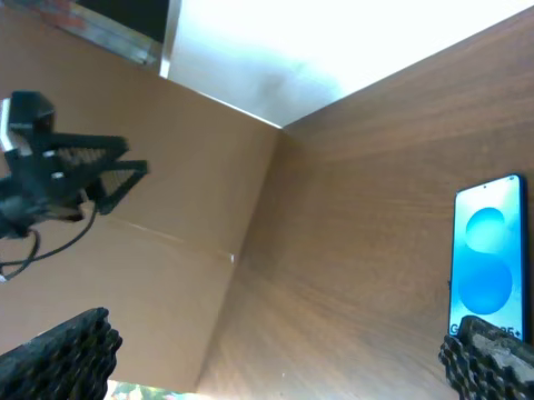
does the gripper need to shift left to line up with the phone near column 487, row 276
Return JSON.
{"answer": false}
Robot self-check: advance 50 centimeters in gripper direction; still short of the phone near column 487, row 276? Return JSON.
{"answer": false}
